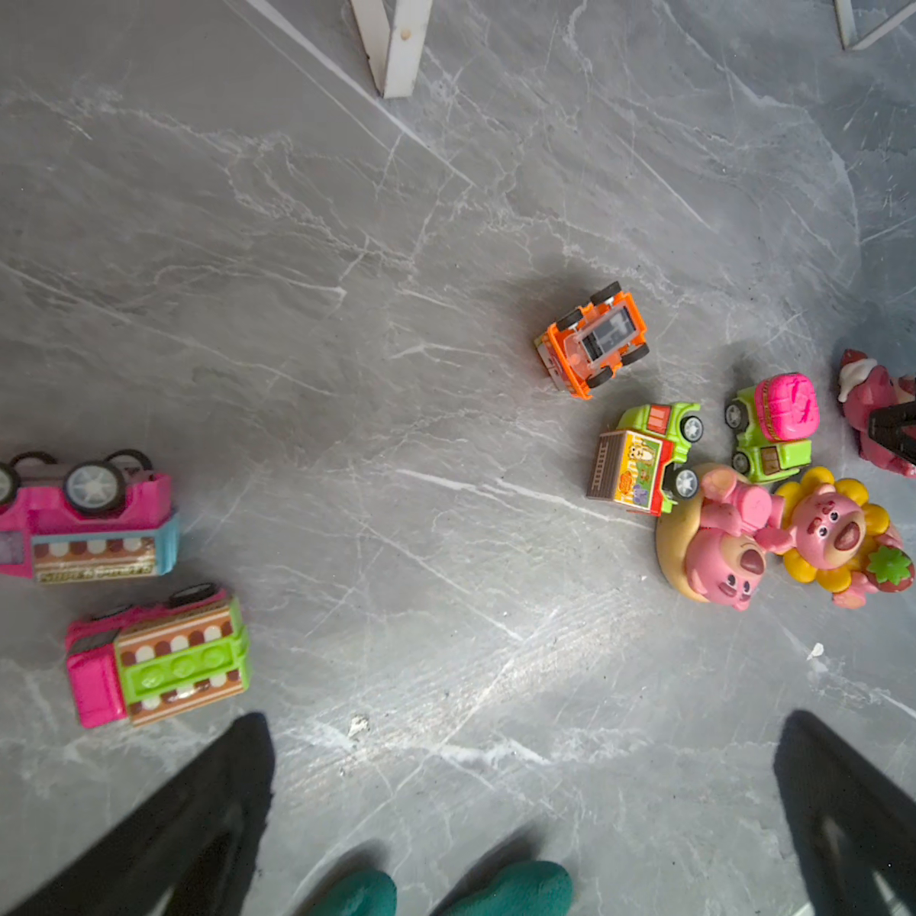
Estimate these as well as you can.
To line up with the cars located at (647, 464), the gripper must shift right.
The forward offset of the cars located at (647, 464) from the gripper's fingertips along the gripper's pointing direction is 127 mm.
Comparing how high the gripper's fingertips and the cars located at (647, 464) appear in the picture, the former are lower.
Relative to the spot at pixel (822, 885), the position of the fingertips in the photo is higher.
